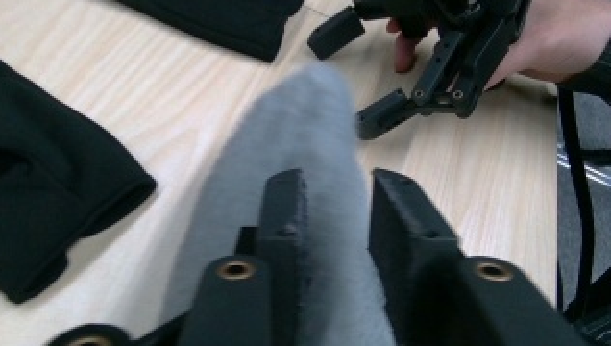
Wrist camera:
Distance of the spot at 394,243 from the lens in millimeters? A rough figure will do. Tell me briefly.
=> From the lens, the spot at 394,243 is about 88 mm away.
So how far away from us is the spot at 450,52 in this picture in millimeters? A rough figure will do. Tell me briefly.
=> In camera coordinates, the spot at 450,52 has a depth of 244 mm.
At what distance from the camera does the spot at 450,74 appear in millimeters? A rough figure will do. Tell me briefly.
=> The spot at 450,74 appears at a camera distance of 247 mm.
Compute the depth of the spot at 73,12 in camera coordinates. Report lengths in millimeters. A rough figure will do. Tell me briefly.
=> In this image, the depth of the spot at 73,12 is roughly 293 mm.
Range to the spot at 168,125 in millimeters? A rough figure will do. Tell me briefly.
=> From the lens, the spot at 168,125 is about 255 mm away.
So how far away from us is the spot at 435,166 in this picture in millimeters? A rough figure will do. Tell me briefly.
=> From the lens, the spot at 435,166 is about 280 mm away.
Compute the norm of the vector from the spot at 450,74 to the spot at 394,243. Report lengths in millimeters. A rough figure will do. Tell me briefly.
=> Taking depth into account, the spot at 450,74 and the spot at 394,243 are 188 mm apart.
How long would a straight line from the spot at 73,12 to the spot at 450,52 be in millimeters? A rough figure will do. Tell me briefly.
=> Between the spot at 73,12 and the spot at 450,52, the distance is 256 mm.
